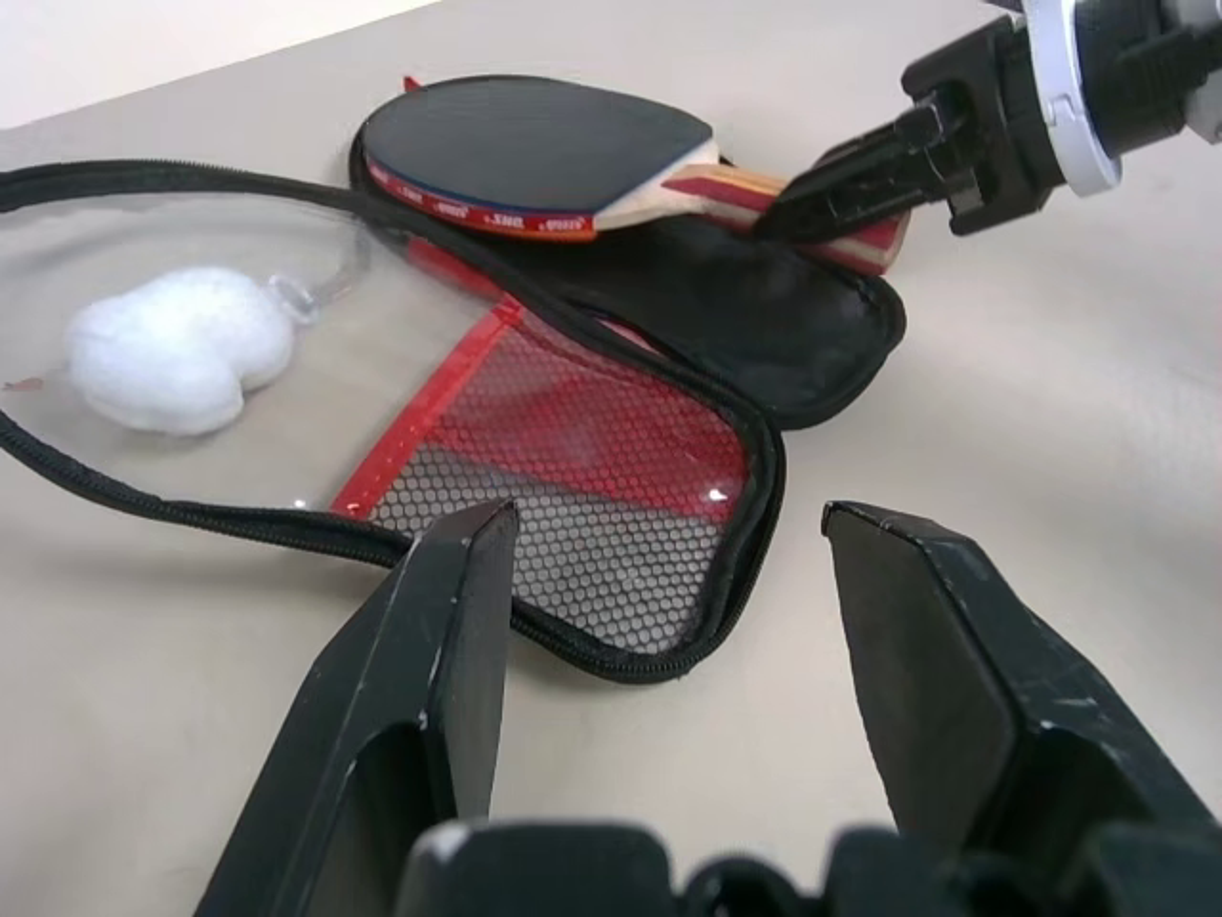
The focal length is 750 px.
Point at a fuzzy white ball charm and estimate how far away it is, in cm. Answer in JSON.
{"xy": [167, 354], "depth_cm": 20.5}
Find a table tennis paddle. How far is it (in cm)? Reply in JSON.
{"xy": [583, 176], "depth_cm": 30.4}
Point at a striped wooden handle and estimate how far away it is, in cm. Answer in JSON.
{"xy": [736, 195], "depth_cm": 30.5}
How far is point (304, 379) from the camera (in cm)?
24.9
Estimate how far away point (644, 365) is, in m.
0.265
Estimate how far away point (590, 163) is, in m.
0.312
